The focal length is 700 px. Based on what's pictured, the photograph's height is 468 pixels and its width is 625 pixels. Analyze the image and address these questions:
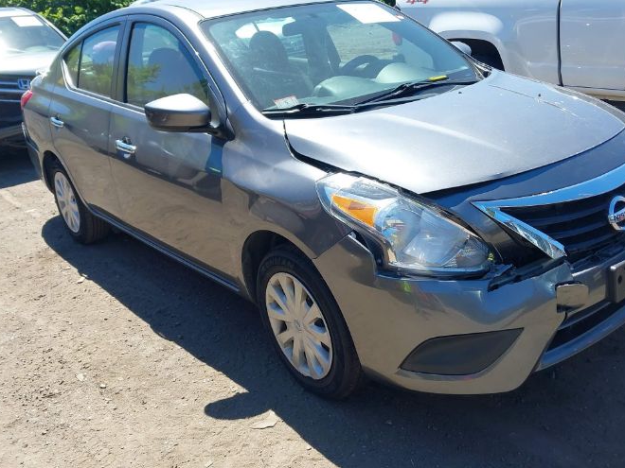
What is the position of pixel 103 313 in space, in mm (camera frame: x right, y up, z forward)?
(-1317, -501, 4494)

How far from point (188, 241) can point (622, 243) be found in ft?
7.29

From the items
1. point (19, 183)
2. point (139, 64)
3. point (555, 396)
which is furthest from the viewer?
point (19, 183)

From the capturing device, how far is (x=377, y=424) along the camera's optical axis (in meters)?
3.07

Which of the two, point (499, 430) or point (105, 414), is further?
point (105, 414)

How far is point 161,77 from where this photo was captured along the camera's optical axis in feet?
13.0

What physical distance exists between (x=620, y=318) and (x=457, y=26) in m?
4.56

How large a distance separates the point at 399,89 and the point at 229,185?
1.03 meters

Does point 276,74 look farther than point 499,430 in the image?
Yes

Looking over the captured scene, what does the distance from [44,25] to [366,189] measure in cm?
845

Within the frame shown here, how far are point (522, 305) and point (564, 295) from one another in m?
0.19

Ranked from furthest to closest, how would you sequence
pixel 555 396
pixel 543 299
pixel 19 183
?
pixel 19 183, pixel 555 396, pixel 543 299

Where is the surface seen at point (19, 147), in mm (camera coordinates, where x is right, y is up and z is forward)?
(-3602, 1075, 8717)

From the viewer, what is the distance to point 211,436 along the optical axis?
10.4 ft

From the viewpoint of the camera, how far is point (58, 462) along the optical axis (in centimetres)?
316

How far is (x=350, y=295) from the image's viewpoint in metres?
2.76

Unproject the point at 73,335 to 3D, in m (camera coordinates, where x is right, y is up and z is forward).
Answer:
(-1.43, -0.61, 4.28)

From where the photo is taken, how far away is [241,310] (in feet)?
13.9

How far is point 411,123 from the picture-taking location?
3.14m

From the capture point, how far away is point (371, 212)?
2.69m

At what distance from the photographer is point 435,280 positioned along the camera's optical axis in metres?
2.57

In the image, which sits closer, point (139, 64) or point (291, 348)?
point (291, 348)

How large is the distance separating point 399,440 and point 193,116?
174 cm
